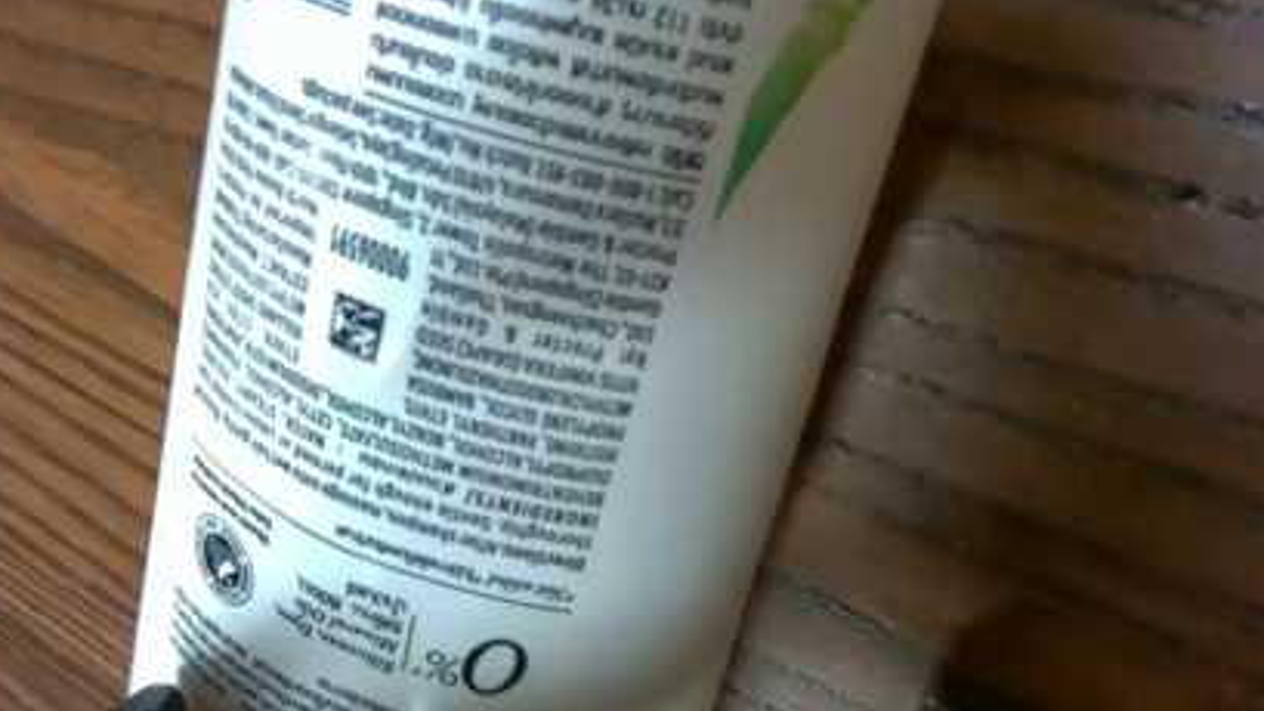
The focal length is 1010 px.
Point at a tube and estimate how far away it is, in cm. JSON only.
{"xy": [576, 35], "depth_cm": 6.1}
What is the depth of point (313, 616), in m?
0.081
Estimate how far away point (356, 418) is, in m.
0.073
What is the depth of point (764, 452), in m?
0.082
